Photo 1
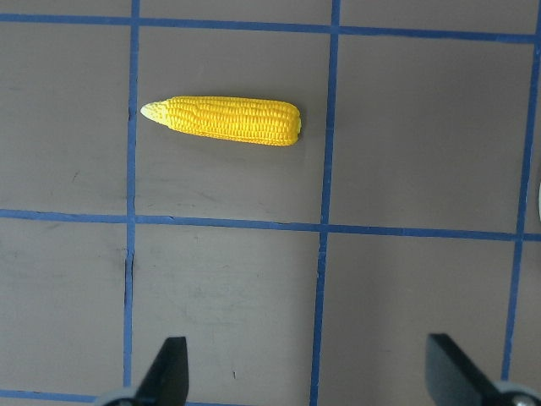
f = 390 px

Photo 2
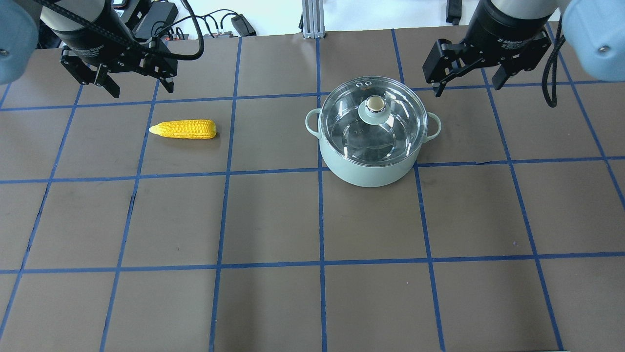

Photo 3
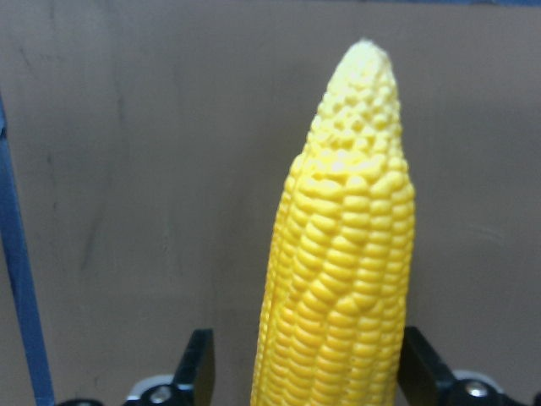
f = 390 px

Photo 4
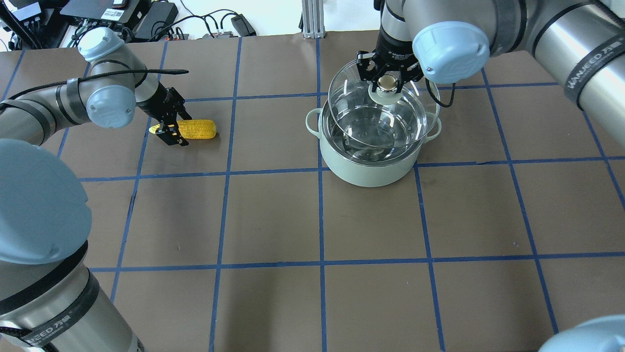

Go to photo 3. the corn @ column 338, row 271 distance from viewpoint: 106 millimeters
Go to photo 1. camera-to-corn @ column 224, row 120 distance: 431 millimeters
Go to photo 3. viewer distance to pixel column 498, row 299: 154 millimeters
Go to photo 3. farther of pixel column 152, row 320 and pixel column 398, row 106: Pixel column 152, row 320
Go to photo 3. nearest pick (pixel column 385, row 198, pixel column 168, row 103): Pixel column 385, row 198
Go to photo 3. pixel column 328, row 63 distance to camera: 130 millimeters
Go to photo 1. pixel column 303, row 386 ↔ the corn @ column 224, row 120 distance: 344 millimeters
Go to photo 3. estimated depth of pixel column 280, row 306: 118 millimeters
